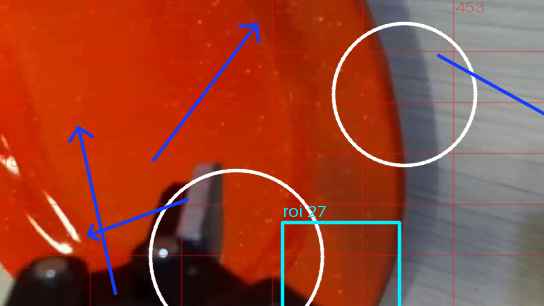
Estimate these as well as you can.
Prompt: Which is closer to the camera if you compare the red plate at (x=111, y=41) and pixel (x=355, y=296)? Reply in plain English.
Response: It's pixel (x=355, y=296).

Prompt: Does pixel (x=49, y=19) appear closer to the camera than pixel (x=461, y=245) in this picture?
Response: No

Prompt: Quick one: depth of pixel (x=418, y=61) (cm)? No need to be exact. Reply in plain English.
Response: The depth is 18cm.

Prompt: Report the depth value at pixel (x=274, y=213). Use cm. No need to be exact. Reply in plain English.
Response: Around 23cm.

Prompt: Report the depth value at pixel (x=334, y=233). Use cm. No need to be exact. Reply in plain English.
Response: About 21cm.

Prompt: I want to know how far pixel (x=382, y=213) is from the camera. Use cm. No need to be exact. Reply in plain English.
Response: It's 19cm away.

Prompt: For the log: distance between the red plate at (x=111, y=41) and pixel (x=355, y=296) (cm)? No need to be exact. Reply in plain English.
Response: ~14cm

